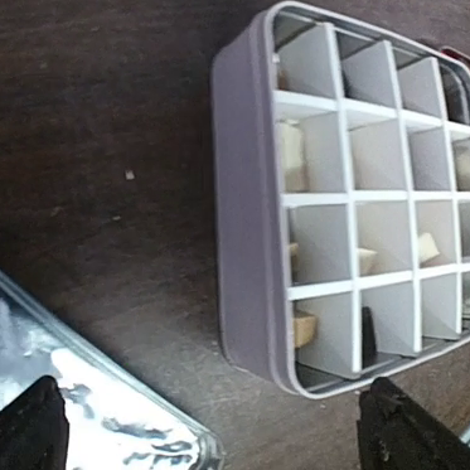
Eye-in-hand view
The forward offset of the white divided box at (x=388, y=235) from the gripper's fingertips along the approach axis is 4.9 in.
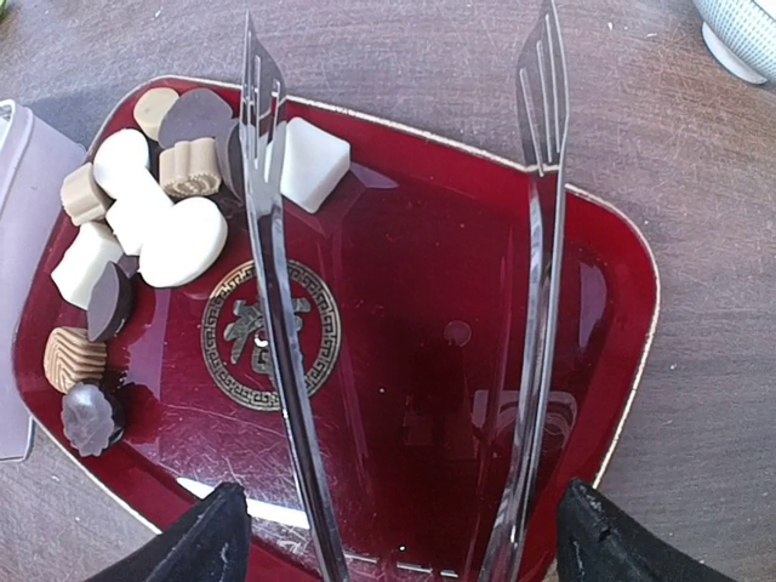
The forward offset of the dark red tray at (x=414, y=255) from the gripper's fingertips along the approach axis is 2.8 in.
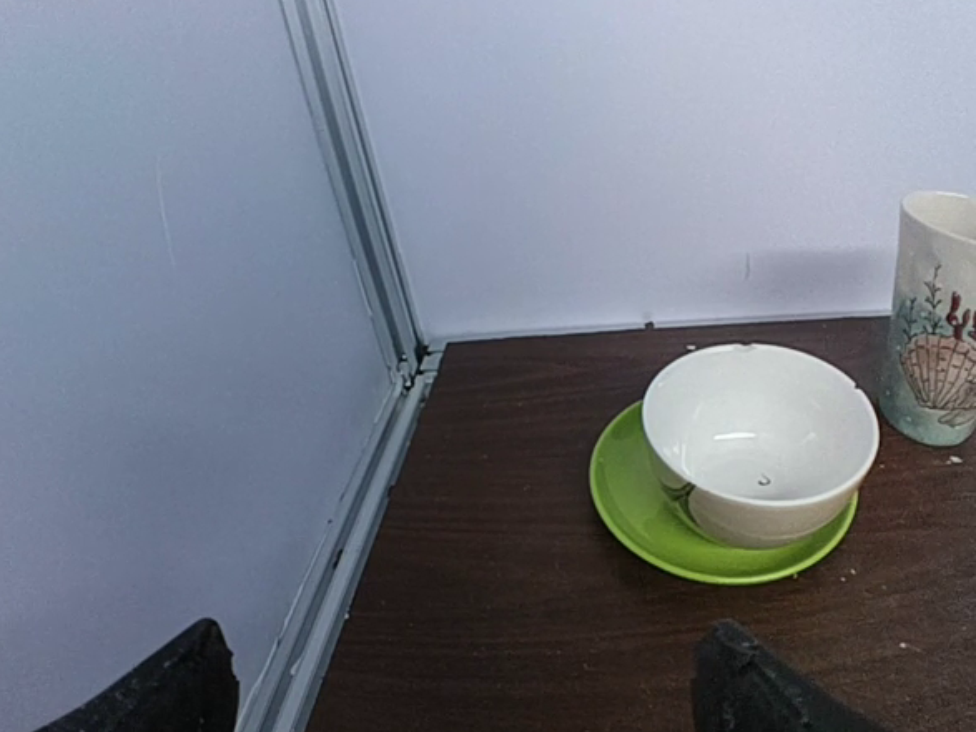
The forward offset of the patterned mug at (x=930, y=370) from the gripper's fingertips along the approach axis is 6.3 in.
